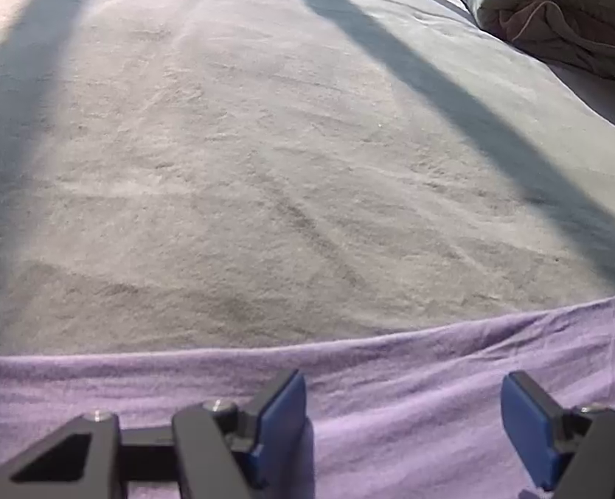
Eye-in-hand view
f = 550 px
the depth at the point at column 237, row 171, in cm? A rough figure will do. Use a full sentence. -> The distance between the lens and the point at column 237, row 171 is 26cm.
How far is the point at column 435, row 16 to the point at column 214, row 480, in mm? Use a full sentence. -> A straight line from the point at column 435, row 16 to the point at column 214, row 480 would be 796mm long.
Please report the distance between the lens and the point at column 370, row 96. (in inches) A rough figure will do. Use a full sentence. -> Seen from the camera, the point at column 370, row 96 lies at a depth of 15in.
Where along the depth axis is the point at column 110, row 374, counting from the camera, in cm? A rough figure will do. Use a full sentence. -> In this image, the depth of the point at column 110, row 374 is roughly 15cm.
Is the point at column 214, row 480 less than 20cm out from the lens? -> yes
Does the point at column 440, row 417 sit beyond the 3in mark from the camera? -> yes
